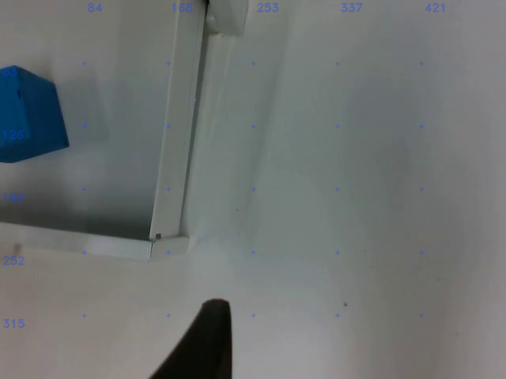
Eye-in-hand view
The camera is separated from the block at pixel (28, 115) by 0.317 metres.
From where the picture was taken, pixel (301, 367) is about 0.326 metres away.
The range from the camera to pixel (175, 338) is 0.340 metres.
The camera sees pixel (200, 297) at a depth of 0.342 metres.
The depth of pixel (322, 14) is 0.362 metres.
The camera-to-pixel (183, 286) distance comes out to 0.345 metres.
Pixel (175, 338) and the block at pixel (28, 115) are 0.180 metres apart.
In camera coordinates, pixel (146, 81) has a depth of 0.373 metres.
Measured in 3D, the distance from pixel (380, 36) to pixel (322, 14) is 0.046 metres.
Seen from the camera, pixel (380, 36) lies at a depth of 0.353 metres.
